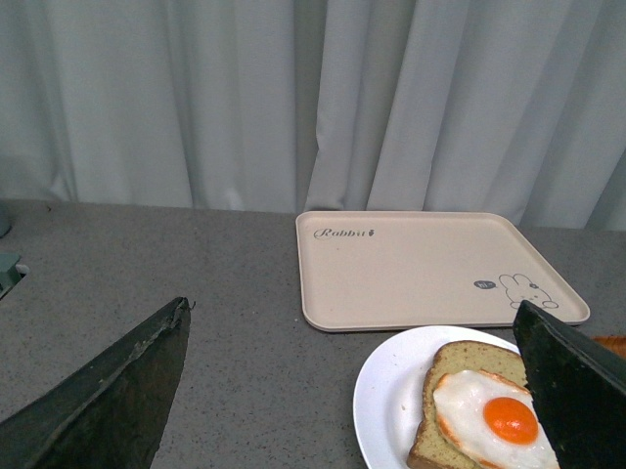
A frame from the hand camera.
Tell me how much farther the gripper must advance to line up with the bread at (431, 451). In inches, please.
~4.2 inches

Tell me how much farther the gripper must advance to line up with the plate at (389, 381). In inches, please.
~7.3 inches

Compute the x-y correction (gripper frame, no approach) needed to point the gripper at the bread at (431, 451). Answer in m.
0.086 meters right, 0.232 meters down

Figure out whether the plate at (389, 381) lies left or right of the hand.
right

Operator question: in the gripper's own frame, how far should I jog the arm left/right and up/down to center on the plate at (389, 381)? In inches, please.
2.6 inches right, 9.6 inches down

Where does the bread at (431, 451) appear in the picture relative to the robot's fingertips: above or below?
below

